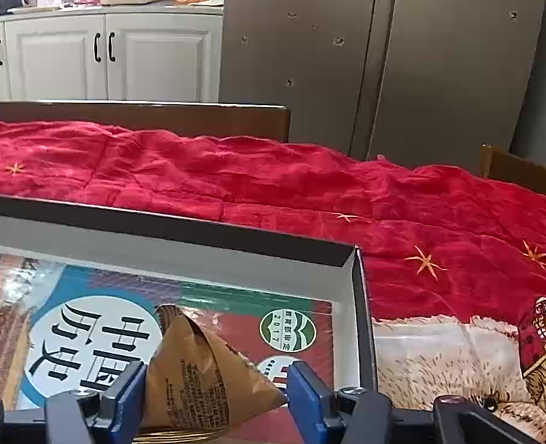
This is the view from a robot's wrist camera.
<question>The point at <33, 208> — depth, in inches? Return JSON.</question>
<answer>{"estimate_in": 9.6}</answer>
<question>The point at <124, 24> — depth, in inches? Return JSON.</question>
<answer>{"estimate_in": 56.2}</answer>
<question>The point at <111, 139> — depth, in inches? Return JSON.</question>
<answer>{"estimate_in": 15.3}</answer>
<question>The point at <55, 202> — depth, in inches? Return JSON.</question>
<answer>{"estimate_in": 9.6}</answer>
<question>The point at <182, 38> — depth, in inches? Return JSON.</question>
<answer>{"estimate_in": 57.3}</answer>
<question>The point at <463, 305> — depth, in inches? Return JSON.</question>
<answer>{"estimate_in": 10.4}</answer>
